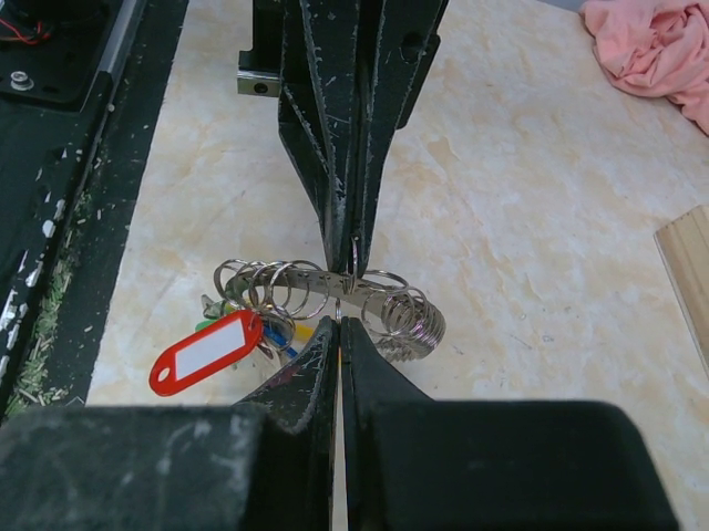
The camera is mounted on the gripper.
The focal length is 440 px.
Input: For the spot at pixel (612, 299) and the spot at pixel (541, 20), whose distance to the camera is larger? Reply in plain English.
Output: That would be the spot at pixel (541, 20).
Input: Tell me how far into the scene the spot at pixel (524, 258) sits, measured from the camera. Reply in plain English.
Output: The depth is 36.9 cm.
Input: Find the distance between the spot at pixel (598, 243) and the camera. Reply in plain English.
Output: The camera is 40.3 cm from the spot at pixel (598, 243).
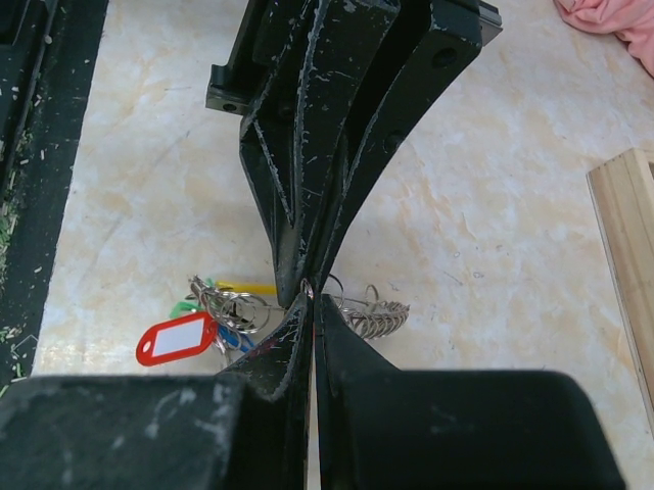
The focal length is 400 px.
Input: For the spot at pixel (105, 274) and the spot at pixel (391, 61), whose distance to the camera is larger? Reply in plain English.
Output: That would be the spot at pixel (105, 274).
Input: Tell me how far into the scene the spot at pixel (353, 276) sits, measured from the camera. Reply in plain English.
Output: The depth is 30.1 cm.
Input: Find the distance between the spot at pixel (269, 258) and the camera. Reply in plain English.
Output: The camera is 28.6 cm from the spot at pixel (269, 258).
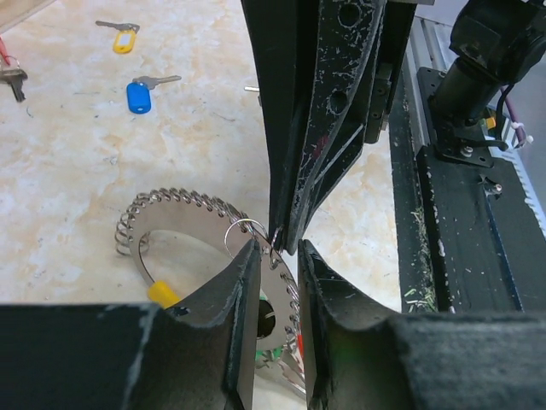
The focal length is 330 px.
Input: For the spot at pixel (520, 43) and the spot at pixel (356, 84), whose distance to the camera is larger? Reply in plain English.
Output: That would be the spot at pixel (520, 43).
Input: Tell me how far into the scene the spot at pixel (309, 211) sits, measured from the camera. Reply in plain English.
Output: The depth is 17.7 cm.
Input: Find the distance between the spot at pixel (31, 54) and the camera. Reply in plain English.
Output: The camera is 36.1 cm from the spot at pixel (31, 54).
